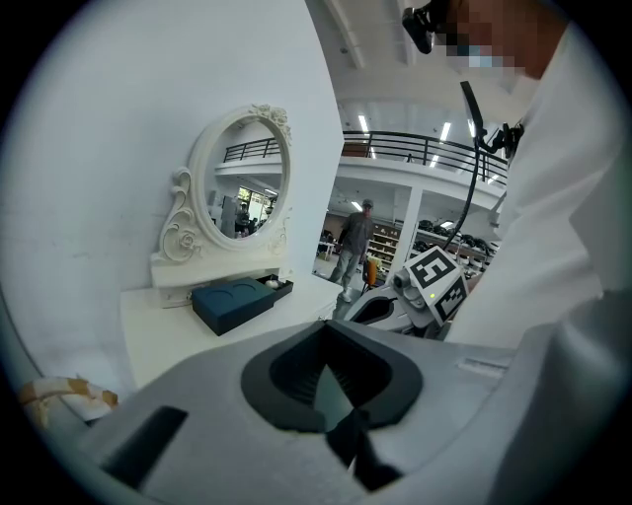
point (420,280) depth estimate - 0.18m.
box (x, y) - (235,305)
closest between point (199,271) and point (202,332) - Point (202,332).
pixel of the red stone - No red stone in this image.
